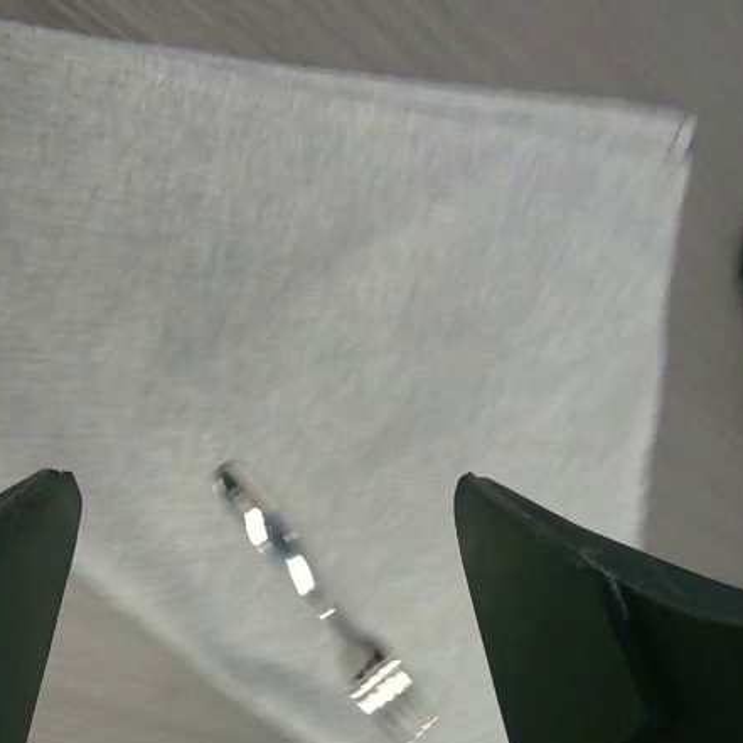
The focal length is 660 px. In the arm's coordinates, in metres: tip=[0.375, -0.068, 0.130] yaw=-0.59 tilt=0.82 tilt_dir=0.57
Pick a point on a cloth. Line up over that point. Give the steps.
Cloth: pixel (123, 265)
Spot straight below the gripper: (151, 417)
Gap right in the image ≈ -0.010 m
Gap up in the image ≈ 0.056 m
Image right, in the arm's axes = (cos(yaw), sin(yaw)) = (cos(-0.59), sin(-0.59)) = (0.831, -0.556)
Image up, in the arm's axes = (-sin(yaw), cos(yaw)) = (0.556, 0.831)
Move = gap right × image right + gap up × image up = -0.010 × (0.831, -0.556) + 0.056 × (0.556, 0.831) = (0.023, 0.052) m
Goal = tip + move = (0.375, -0.068) + (0.023, 0.052) = (0.398, -0.016) m
Length of the move = √(0.023² + 0.052²) = 0.057 m
Already lined up (within 0.02 m)? 0.057 ≥ 0.02, so no
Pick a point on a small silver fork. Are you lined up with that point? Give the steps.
Small silver fork: pixel (378, 686)
Spot straight below the gripper: (151, 417)
Gap right in the image ≈ 0.104 m
Gap up in the image ≈ -0.135 m
Image right, in the arm's axes = (cos(yaw), sin(yaw)) = (cos(-0.59), sin(-0.59)) = (0.831, -0.556)
Image up, in the arm's axes = (-sin(yaw), cos(yaw)) = (0.556, 0.831)
Move = gap right × image right + gap up × image up = 0.104 × (0.831, -0.556) + (-0.135) × (0.556, 0.831) = (0.011, -0.170) m
Goal = tip + move = (0.375, -0.068) + (0.011, -0.170) = (0.386, -0.238) m
Length of the move = √(0.011² + (-0.170)²) = 0.170 m
Lined up (within 0.02 m)? 0.170 ≥ 0.02, so no
